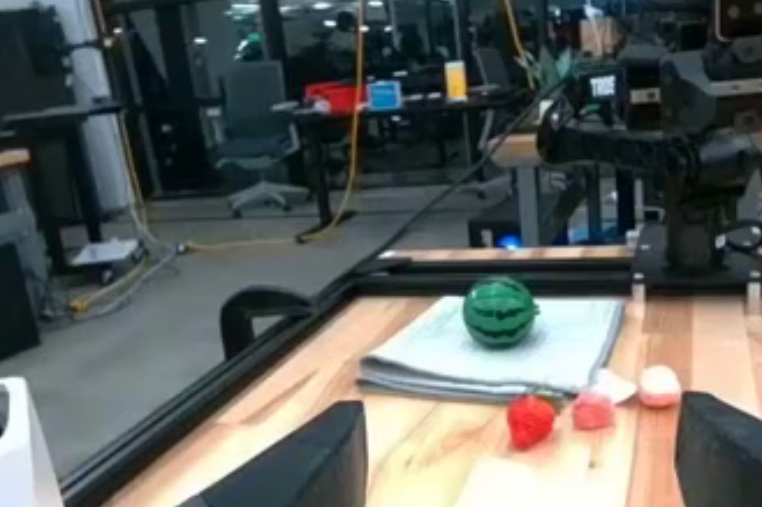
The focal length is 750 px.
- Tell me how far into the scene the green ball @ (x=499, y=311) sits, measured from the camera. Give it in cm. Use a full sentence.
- The depth of the green ball @ (x=499, y=311) is 61.9 cm.
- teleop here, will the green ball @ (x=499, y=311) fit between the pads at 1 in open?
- no
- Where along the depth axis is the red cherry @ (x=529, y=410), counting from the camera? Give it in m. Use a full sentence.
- From the lens, the red cherry @ (x=529, y=410) is about 0.500 m away.
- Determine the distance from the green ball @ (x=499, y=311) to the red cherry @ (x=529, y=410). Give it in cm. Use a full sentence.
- The distance separating the green ball @ (x=499, y=311) and the red cherry @ (x=529, y=410) is roughly 13.5 cm.
